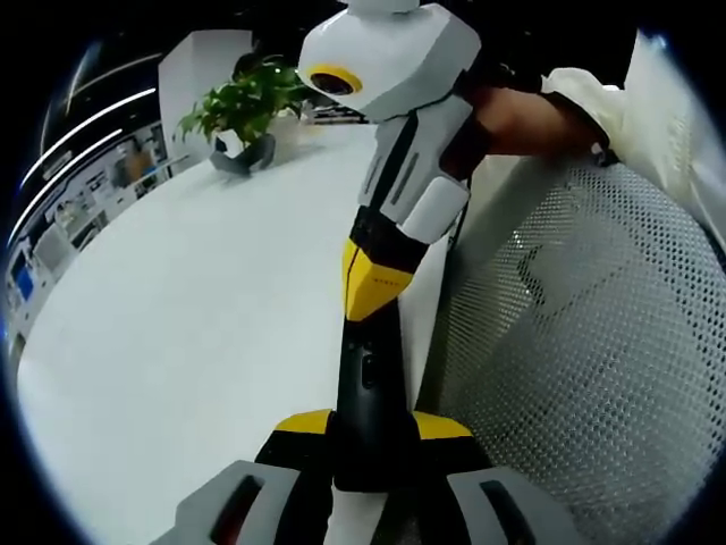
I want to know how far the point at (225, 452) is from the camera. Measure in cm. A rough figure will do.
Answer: About 10cm
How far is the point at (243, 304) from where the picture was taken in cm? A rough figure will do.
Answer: About 19cm
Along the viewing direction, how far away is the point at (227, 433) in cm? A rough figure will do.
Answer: About 11cm
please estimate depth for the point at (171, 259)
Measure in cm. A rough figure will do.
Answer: About 24cm
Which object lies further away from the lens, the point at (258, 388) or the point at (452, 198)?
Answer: The point at (258, 388)
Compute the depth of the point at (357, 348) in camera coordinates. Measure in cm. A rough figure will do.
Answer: About 13cm
